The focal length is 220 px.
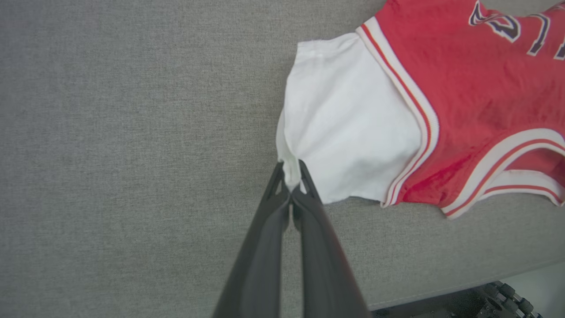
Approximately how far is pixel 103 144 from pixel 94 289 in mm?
109

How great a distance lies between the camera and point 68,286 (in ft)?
0.491

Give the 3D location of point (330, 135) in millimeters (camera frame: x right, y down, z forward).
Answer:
(33, -11, 144)

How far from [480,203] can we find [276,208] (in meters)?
0.224

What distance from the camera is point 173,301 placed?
159mm

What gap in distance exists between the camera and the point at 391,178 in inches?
6.68

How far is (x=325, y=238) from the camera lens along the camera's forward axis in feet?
0.215

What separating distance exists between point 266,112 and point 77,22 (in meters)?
0.173

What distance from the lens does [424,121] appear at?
6.16 inches

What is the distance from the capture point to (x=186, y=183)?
16.2 cm

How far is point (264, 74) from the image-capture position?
176 mm

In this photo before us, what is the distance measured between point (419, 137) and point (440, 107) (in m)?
0.031

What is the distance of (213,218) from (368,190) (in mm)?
124

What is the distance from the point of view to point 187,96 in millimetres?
167

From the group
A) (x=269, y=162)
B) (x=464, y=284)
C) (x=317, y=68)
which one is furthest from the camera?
(x=464, y=284)

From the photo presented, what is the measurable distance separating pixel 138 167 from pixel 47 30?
141 mm

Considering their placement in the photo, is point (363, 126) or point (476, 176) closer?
point (363, 126)

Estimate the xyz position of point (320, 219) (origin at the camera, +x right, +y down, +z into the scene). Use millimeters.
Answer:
(13, 22, 71)

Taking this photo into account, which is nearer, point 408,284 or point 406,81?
point 406,81

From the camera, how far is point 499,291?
364 millimetres

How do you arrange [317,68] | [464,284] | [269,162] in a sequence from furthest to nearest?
[464,284]
[269,162]
[317,68]

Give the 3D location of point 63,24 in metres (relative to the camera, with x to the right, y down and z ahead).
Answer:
(-0.180, -0.105, 0.166)

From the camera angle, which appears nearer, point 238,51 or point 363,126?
point 363,126
